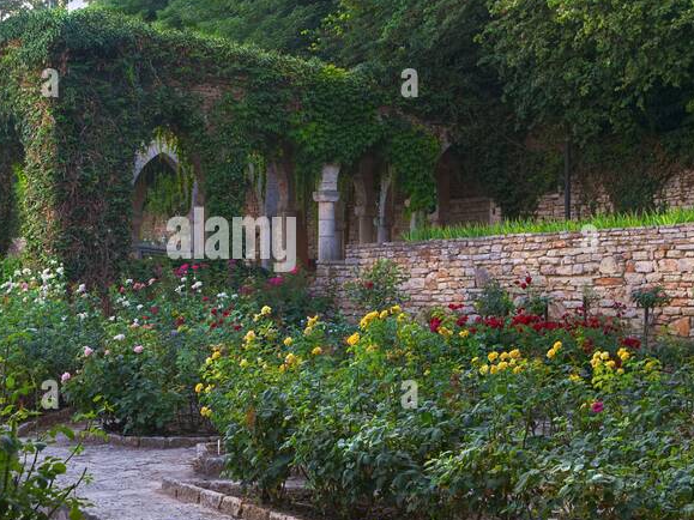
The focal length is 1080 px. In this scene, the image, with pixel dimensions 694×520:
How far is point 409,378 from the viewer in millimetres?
6601

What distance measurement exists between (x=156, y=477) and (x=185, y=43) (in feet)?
39.1

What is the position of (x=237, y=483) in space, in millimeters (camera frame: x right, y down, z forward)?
(-700, 1433, 6867)

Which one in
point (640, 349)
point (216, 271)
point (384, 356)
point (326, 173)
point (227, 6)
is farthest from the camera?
point (227, 6)

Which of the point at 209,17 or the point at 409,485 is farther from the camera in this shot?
the point at 209,17

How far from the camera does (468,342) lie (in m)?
9.52

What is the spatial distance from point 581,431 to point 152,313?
7.57 metres

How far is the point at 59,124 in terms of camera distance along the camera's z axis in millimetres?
16385

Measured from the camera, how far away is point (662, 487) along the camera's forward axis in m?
4.70

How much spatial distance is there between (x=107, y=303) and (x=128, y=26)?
4.57m

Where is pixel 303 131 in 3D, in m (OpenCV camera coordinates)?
(-0.82, -2.38, 20.15)

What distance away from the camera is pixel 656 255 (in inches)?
571

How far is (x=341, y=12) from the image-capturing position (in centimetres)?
2321

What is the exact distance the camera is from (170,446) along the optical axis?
8895 mm

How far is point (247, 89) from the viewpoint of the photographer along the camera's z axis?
1919cm

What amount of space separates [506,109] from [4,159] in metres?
10.0

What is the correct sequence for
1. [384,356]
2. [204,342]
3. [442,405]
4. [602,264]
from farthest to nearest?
[602,264] → [204,342] → [384,356] → [442,405]

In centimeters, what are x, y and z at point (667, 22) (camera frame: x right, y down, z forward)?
(478, -357, 1708)

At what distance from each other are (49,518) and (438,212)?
2095 centimetres

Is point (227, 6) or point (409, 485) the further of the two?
point (227, 6)

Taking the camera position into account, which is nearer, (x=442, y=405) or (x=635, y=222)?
(x=442, y=405)

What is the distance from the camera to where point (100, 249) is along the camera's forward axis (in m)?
16.5

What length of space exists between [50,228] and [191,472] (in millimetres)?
9578
